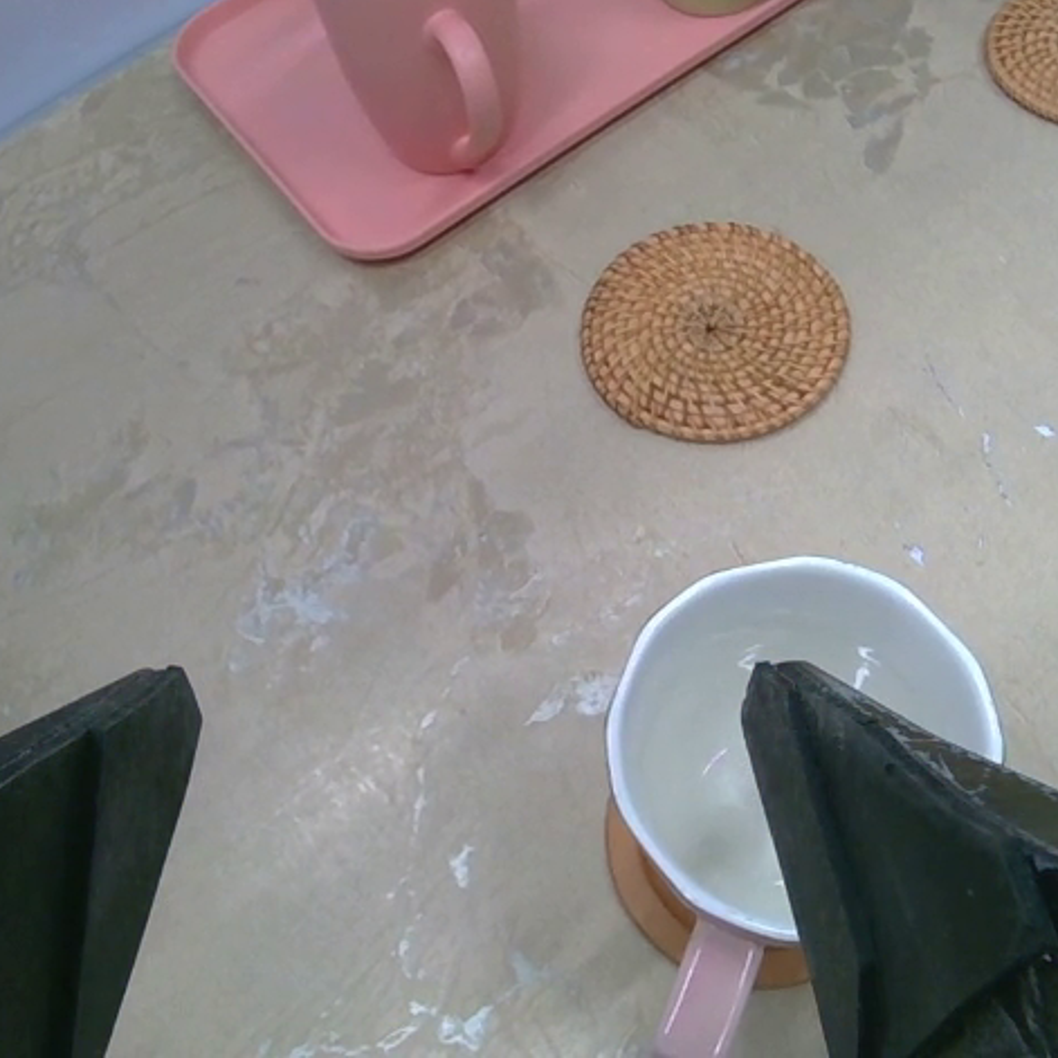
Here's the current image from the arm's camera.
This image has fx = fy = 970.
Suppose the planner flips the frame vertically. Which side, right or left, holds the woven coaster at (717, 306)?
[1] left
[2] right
[2] right
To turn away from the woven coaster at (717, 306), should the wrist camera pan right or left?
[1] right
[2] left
[2] left
